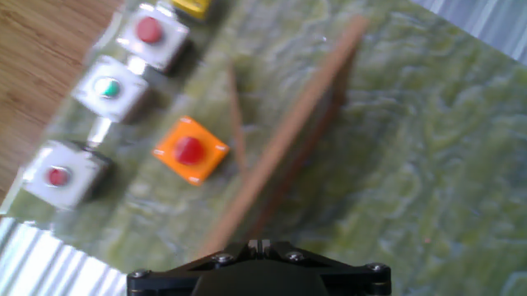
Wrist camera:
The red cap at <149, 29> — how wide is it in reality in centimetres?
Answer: 3.5 cm.
